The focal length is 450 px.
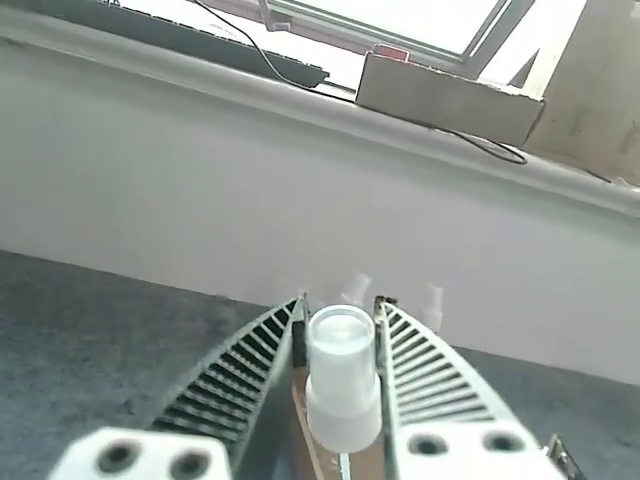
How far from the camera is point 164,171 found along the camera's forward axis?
494 mm

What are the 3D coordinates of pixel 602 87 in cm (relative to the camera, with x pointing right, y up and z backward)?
(27.6, 14.9, -44.0)

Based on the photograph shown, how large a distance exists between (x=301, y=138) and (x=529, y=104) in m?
0.22

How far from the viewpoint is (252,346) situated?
11.0cm

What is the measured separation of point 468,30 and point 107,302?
622mm

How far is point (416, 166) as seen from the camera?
0.50 m

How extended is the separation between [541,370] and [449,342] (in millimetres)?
131

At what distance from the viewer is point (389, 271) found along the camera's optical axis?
55.9 centimetres

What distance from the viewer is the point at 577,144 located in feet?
1.51

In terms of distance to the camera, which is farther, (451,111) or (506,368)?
(506,368)

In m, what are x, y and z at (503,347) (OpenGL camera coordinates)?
(0.247, -0.143, -0.607)

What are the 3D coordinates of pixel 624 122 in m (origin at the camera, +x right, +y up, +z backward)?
(0.305, 0.118, -0.452)

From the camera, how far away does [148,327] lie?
46.9 centimetres

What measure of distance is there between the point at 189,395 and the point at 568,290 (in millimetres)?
593

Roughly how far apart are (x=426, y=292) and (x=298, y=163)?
232mm

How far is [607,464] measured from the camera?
46.9 cm

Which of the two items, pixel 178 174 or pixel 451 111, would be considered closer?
pixel 451 111

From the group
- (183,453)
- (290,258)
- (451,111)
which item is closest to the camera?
(183,453)

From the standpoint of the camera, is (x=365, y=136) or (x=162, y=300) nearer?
(x=365, y=136)

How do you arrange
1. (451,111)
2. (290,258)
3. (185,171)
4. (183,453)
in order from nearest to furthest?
(183,453)
(451,111)
(185,171)
(290,258)

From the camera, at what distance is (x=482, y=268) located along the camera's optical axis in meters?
0.56

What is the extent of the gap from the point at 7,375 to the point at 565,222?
0.58 metres

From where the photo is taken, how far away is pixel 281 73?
16.46 inches
